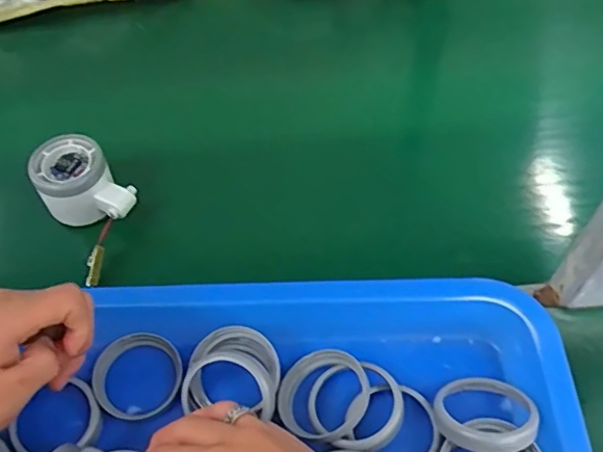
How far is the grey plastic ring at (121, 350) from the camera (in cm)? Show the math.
Edges: (91, 376), (182, 376)
True span ≈ 6.1 cm
Span in pixels = 182 − 91 = 91 px
Focal length ≈ 610 px
Depth = focal length × true span / span in pixels = 610 × 6.1 / 91 = 40.9 cm
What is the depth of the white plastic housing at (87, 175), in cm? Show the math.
Edges: (50, 138), (119, 219)
True span ≈ 8.5 cm
Span in pixels = √((119 − 50)² + (219 − 138)²) = 106 px
Depth = focal length × true span / span in pixels = 610 × 8.5 / 106 = 48.9 cm
